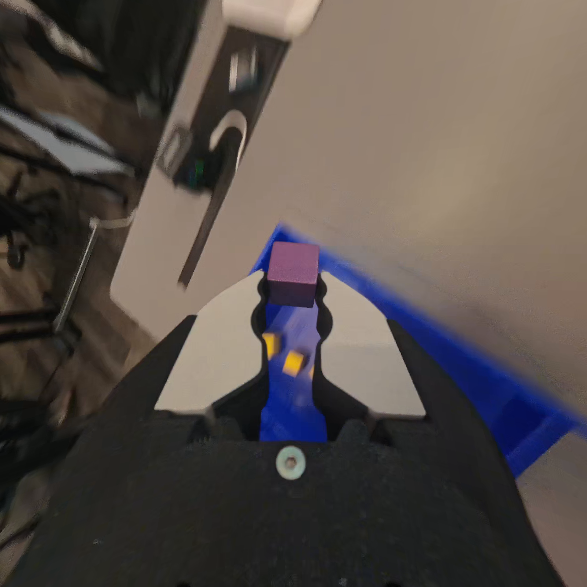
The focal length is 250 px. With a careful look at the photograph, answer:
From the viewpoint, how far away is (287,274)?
0.120 meters

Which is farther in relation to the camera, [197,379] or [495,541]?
[197,379]

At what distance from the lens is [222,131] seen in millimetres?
376

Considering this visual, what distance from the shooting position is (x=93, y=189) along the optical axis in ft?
5.597

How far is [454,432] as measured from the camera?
0.059 m

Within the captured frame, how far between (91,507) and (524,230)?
34.7 centimetres

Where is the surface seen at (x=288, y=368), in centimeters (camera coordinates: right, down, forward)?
(-0.7, 9.8, 32.1)

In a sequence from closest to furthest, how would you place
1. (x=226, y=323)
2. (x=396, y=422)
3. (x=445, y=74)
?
1. (x=396, y=422)
2. (x=226, y=323)
3. (x=445, y=74)

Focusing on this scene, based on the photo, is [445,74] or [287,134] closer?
[445,74]

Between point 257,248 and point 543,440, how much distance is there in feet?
1.174

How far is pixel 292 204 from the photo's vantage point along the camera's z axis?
0.341m

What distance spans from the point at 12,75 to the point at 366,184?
11.271 ft

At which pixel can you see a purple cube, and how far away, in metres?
(293, 274), 0.120 metres

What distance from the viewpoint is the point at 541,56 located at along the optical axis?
23.5 centimetres

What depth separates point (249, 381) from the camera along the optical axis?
69mm

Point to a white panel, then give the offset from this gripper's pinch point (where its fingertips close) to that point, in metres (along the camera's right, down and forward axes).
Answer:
[162,251], offset (-0.233, -0.066, 0.296)

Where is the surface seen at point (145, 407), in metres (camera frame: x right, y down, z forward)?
(-0.038, 0.029, 0.062)

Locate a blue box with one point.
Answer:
(444,359)

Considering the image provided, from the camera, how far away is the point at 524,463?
0.680 feet

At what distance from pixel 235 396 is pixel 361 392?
0.112 feet
